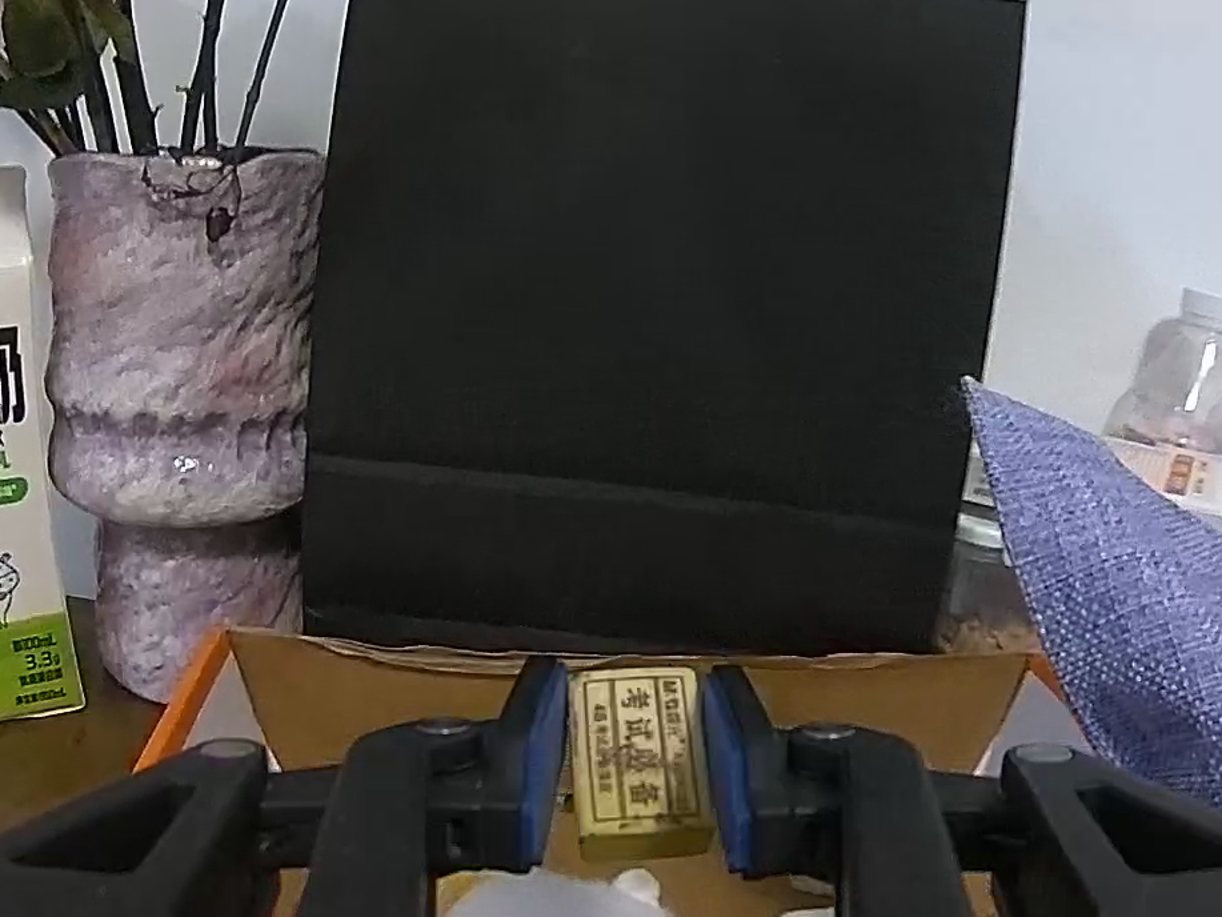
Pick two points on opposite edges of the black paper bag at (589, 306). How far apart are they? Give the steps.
True span ≈ 25.2 cm
Edge pixels: (318, 283), (987, 341)
Span in pixels = √((987 - 318)² + (341 - 283)²) = 672 px
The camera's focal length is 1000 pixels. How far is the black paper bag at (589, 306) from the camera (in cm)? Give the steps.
Depth = focal length · true span / span in pixels = 1000 · 25.2 / 672 = 37.5 cm
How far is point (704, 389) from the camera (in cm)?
36.8
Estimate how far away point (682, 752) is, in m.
0.126
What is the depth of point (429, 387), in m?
0.370
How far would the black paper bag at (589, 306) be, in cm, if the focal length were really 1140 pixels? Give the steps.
Depth = focal length · true span / span in pixels = 1140 · 25.2 / 672 = 42.8 cm
